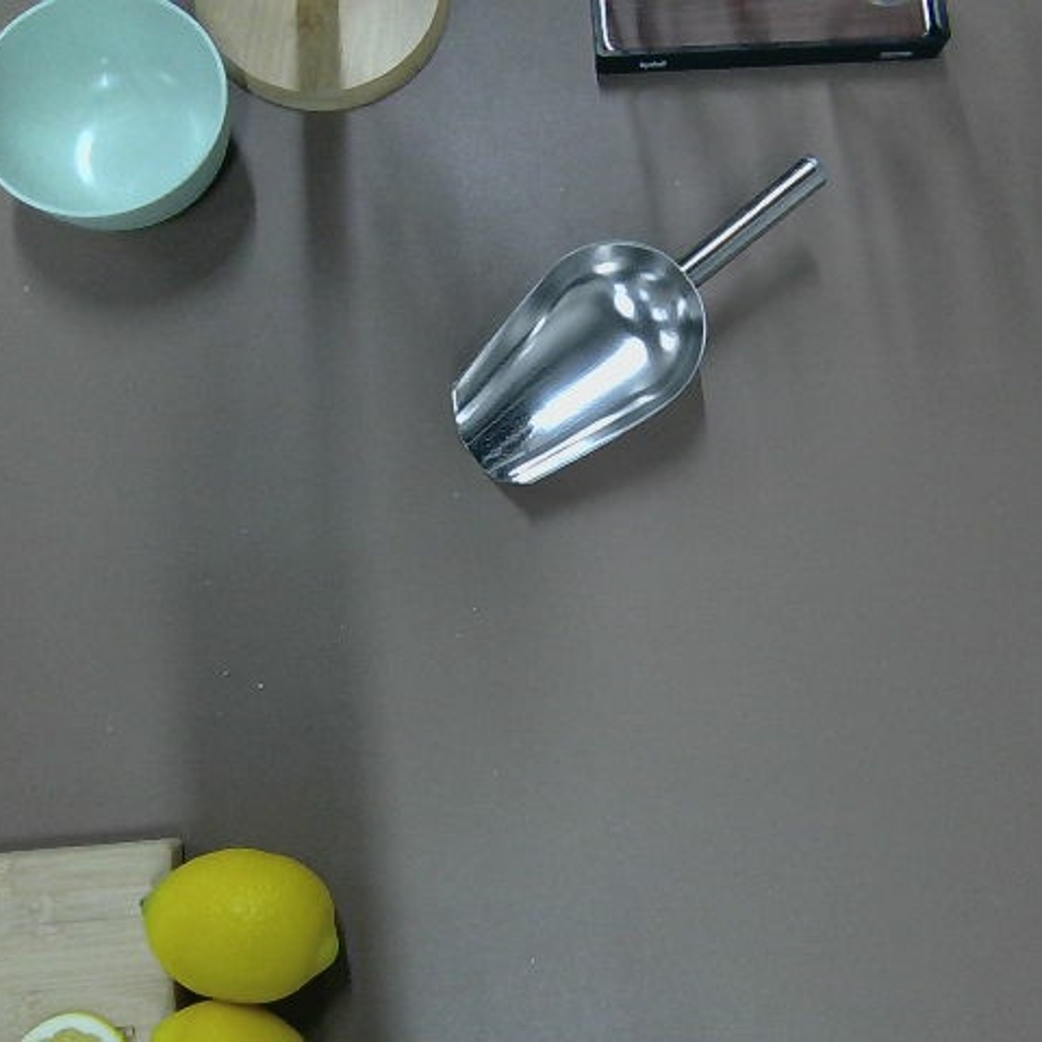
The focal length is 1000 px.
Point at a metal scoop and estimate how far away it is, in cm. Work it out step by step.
Pixel: (600, 348)
Opposite edges: (579, 248), (700, 361)
Span in pixels = √((700 - 579)² + (361 - 248)²) = 166 px
True span ≈ 8.9 cm
Depth = focal length × true span / span in pixels = 1000 × 8.9 / 166 = 53.6 cm
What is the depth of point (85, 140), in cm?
56.7
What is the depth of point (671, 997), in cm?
50.0
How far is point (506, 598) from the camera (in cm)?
53.5
